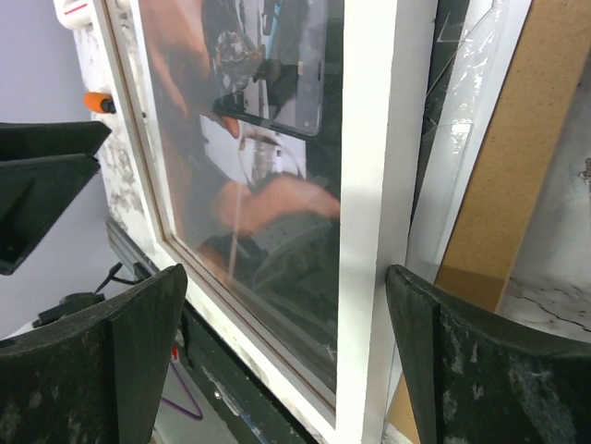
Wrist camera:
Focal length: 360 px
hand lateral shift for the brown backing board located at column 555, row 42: right by 7 cm
